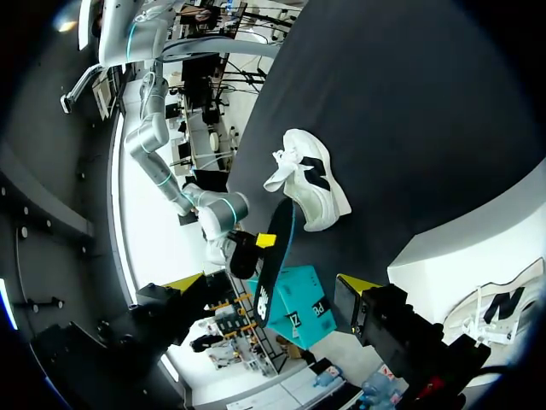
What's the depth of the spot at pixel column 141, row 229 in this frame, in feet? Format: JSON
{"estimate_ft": 9.2}
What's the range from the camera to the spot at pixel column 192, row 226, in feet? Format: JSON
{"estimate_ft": 10.6}
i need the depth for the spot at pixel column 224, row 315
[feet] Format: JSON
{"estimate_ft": 8.4}
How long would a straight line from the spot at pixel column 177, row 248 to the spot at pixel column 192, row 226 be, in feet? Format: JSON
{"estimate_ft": 1.7}
